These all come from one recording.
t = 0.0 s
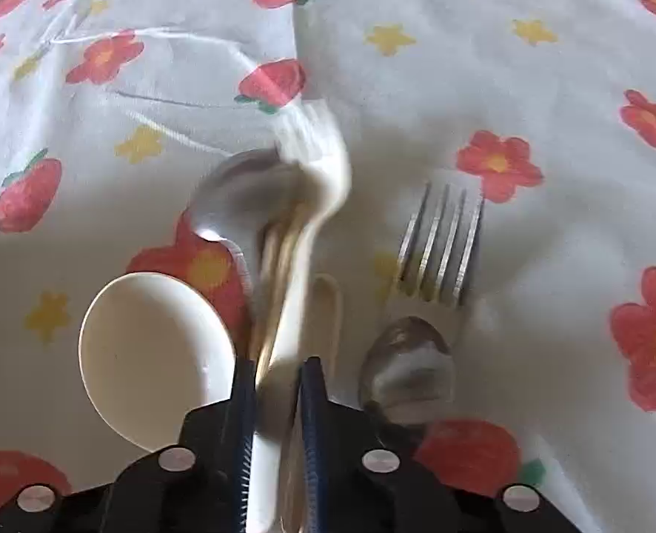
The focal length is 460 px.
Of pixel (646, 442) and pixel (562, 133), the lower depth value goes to pixel (646, 442).
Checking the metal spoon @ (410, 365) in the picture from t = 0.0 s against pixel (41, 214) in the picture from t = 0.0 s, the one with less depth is the metal spoon @ (410, 365) in the picture from t = 0.0 s.
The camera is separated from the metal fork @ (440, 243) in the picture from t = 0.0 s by sixteen centimetres.
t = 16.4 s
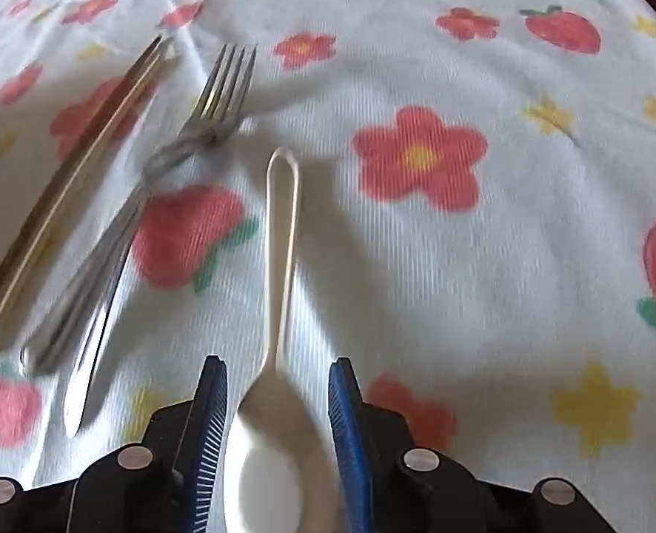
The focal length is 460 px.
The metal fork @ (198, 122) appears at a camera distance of twenty-one centimetres.
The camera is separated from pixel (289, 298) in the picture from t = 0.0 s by fourteen centimetres.
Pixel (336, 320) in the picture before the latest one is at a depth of fifteen centimetres.
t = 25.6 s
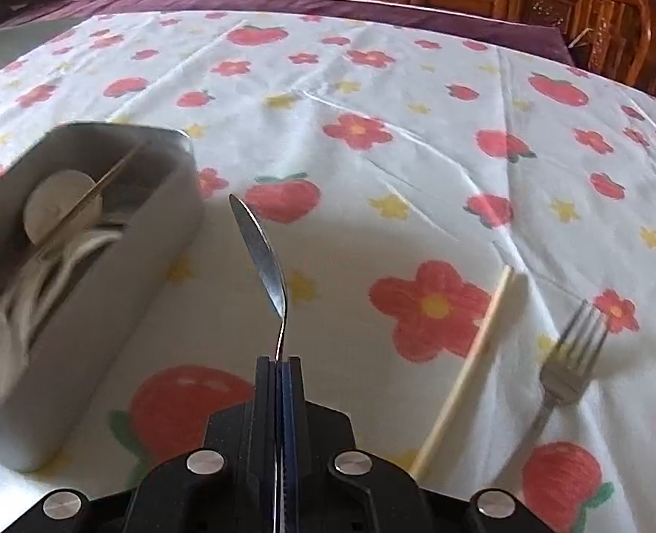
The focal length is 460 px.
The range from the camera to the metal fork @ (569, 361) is twenty-two centimetres.
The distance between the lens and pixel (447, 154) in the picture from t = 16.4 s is eighteen centimetres.
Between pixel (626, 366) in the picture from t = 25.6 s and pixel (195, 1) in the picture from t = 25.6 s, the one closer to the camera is pixel (626, 366) in the picture from t = 25.6 s.
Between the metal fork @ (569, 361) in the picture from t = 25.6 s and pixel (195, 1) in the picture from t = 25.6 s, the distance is one hundred twenty-six centimetres.
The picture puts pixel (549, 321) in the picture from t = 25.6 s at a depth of twenty-four centimetres.
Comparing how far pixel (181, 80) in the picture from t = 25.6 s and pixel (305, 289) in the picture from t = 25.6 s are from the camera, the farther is pixel (181, 80) in the picture from t = 25.6 s.
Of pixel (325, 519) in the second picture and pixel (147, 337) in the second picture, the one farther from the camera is pixel (147, 337) in the second picture.
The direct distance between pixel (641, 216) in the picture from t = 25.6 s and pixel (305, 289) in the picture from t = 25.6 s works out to twenty-eight centimetres.
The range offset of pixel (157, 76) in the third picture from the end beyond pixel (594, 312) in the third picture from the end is eight centimetres.
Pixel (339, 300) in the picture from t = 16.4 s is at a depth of fifteen centimetres.
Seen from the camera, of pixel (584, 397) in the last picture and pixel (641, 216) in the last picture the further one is pixel (641, 216) in the last picture.
